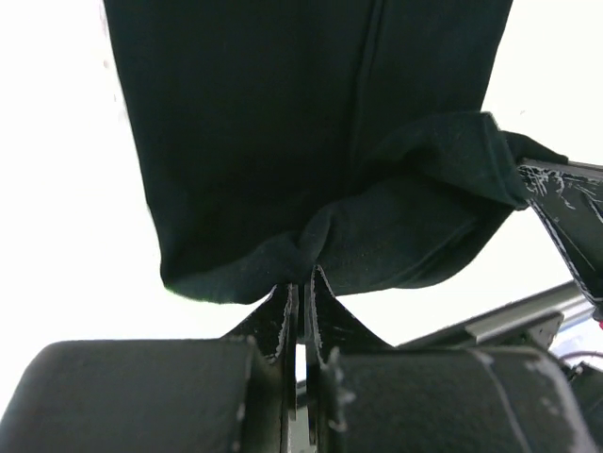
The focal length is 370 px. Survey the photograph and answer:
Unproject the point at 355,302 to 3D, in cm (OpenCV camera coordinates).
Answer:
(4.2, 6.4, 31.6)

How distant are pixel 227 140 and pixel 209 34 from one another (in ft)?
0.170

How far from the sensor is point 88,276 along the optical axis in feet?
0.670

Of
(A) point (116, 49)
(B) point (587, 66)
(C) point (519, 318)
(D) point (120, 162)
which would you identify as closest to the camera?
(A) point (116, 49)

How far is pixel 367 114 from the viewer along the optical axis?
231 millimetres

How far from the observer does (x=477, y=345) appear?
33 mm

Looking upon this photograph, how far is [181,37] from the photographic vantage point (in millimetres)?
171

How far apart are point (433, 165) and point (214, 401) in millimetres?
177

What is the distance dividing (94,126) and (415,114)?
0.622ft

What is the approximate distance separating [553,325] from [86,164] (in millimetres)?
580

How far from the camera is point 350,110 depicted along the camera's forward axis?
0.742ft

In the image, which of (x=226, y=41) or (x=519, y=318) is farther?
(x=519, y=318)

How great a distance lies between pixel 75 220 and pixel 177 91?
0.085 meters

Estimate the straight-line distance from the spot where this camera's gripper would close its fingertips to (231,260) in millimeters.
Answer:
90

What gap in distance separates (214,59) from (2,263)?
14.6 centimetres

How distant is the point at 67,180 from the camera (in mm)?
179

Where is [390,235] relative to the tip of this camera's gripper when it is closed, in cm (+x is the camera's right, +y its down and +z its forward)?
(4.4, -1.5, 3.9)

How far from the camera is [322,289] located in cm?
11.5

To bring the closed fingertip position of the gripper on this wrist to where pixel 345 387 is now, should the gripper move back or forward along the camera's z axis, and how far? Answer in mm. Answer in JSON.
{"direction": "back", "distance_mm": 118}

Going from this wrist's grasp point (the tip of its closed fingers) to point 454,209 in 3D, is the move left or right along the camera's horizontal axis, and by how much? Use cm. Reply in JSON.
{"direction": "right", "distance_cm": 8.1}

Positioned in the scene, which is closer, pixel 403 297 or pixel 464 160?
pixel 464 160

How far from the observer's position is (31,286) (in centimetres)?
19.3

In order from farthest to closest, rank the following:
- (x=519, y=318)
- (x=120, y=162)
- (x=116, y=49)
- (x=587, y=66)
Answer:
(x=519, y=318), (x=587, y=66), (x=120, y=162), (x=116, y=49)

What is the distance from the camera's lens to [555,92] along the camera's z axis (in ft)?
1.021

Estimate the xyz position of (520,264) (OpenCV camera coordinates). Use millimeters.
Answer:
(242, 42, 415)

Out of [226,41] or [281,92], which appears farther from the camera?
[281,92]

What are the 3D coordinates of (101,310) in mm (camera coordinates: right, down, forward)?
(-122, 49, 217)
